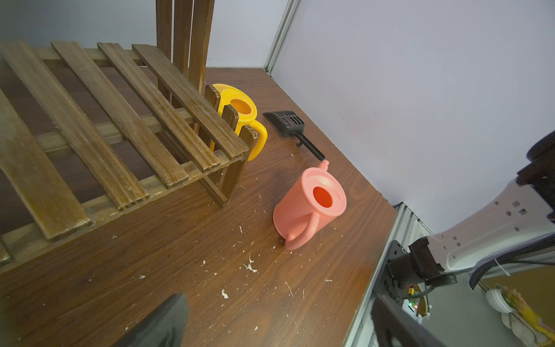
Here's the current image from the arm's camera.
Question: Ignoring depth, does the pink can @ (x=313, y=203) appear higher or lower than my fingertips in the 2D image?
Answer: higher

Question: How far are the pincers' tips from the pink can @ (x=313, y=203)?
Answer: 23.1 cm

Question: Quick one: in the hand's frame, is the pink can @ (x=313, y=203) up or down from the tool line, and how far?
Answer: down by 7.6 cm

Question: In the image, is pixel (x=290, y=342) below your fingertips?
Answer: yes

